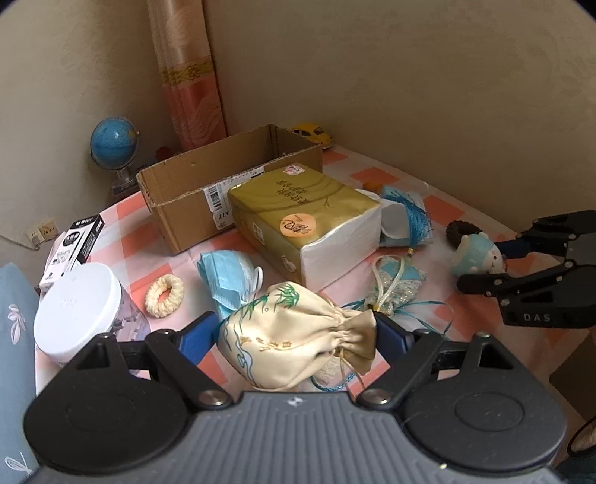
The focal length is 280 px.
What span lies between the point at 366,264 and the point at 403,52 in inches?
12.14

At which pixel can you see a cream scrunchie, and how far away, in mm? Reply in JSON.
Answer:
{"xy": [164, 296], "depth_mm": 261}

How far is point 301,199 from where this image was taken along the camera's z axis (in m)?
0.254

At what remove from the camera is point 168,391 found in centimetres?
5.9

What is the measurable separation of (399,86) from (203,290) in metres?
0.382

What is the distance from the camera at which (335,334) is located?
0.423 ft

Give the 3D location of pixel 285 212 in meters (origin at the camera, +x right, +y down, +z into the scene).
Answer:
(-0.008, -0.032, 0.240)

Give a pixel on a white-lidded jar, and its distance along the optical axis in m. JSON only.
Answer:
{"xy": [75, 305], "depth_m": 0.170}

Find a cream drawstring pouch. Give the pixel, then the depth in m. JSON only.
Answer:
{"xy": [290, 346], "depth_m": 0.120}

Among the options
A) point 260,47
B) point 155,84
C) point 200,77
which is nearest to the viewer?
point 260,47

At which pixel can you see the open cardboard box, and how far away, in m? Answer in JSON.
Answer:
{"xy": [194, 209], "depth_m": 0.286}

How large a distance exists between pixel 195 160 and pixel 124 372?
378 millimetres

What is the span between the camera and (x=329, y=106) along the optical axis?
0.478 m

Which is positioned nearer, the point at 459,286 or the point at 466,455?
the point at 466,455

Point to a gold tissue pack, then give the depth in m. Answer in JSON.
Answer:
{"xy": [298, 216], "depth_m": 0.234}

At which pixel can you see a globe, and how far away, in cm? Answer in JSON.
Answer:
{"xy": [114, 142], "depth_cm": 82.2}

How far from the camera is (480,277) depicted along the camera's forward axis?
0.194 meters

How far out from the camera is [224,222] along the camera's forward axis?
0.319 meters

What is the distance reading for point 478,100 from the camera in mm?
252

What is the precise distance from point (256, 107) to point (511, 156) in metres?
0.637

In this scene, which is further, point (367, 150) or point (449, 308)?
point (367, 150)

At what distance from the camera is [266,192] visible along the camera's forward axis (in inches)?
10.62

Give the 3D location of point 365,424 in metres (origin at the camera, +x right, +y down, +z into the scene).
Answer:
(0.015, 0.038, 0.050)
